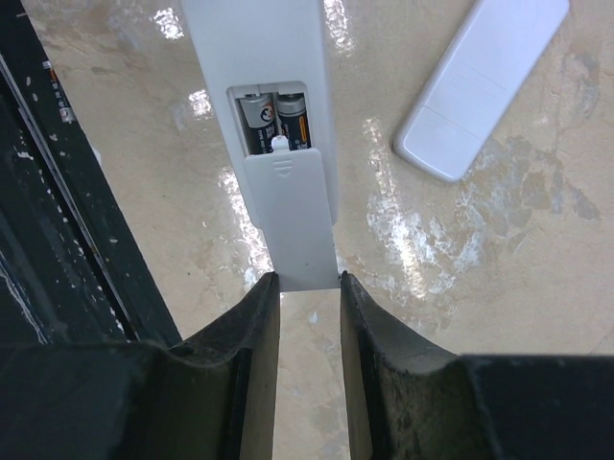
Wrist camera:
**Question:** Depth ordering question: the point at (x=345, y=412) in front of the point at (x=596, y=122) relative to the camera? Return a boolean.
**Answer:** False

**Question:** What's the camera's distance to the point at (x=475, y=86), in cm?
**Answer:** The depth is 24.3 centimeters.

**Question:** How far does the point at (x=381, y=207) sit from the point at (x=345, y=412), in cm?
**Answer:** About 18.0 centimeters, straight-line.

